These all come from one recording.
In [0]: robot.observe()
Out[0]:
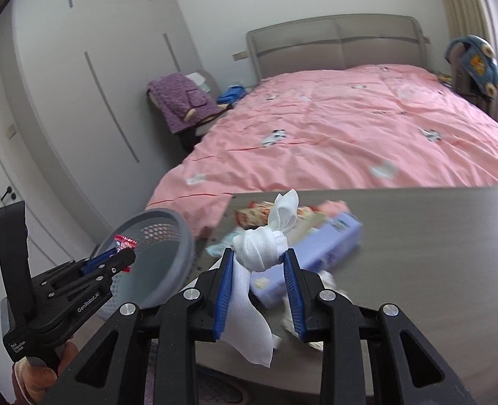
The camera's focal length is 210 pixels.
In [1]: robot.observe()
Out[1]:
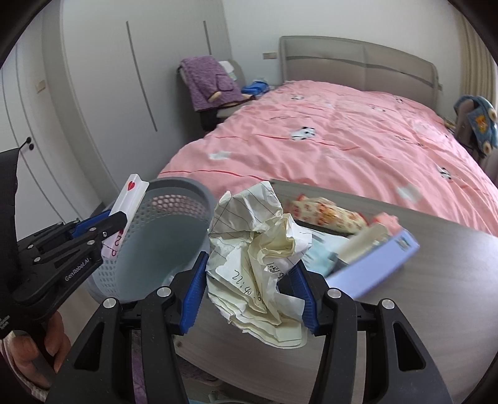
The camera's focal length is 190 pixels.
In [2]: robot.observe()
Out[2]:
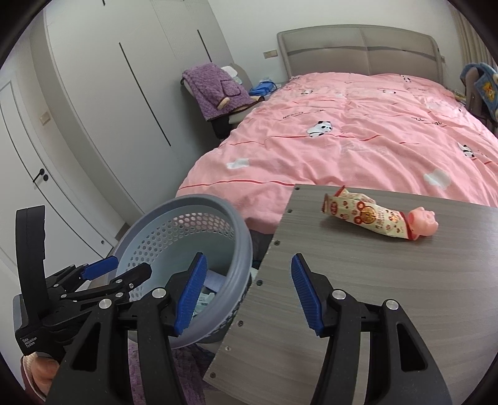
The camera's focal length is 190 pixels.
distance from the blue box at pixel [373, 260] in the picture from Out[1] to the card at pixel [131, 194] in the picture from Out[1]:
265 millimetres
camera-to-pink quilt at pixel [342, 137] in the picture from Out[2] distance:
510 millimetres
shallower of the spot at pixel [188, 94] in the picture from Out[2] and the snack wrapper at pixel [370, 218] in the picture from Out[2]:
the snack wrapper at pixel [370, 218] in the picture from Out[2]
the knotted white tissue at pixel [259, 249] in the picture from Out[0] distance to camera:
120 millimetres
